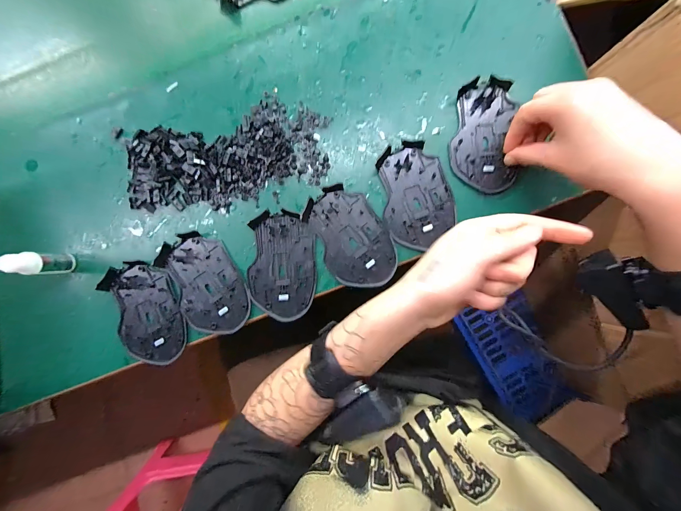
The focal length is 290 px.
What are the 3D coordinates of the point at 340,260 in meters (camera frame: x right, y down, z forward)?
(0.000, 0.005, 0.311)

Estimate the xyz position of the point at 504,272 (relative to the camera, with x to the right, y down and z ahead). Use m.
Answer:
(0.123, 0.013, 0.215)

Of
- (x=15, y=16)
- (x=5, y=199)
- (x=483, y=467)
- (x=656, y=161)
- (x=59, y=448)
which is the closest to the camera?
(x=656, y=161)

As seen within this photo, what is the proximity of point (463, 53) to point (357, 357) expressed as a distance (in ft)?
1.114

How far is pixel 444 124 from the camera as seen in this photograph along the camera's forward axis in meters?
0.311

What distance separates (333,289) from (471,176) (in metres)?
0.191

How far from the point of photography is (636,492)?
8.67 inches

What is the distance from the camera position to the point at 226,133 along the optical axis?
0.316 meters

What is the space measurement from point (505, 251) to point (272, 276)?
0.729 feet

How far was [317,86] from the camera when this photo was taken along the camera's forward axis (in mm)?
319

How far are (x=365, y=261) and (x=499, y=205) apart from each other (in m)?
0.153

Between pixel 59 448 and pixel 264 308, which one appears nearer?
pixel 264 308

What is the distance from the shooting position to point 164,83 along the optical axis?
13.02 inches

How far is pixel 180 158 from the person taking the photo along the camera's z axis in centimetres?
31.1

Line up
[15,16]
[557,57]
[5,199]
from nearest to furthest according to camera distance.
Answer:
[557,57] → [5,199] → [15,16]

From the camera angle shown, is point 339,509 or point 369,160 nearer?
point 339,509

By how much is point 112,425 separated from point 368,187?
4.461ft

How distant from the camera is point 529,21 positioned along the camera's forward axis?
0.314 m

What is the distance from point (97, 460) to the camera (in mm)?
1059

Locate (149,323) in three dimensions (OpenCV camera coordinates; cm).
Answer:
(-21.2, 7.6, 31.9)

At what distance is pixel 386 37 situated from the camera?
31.5 centimetres

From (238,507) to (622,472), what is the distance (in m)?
0.313

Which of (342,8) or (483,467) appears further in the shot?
(342,8)
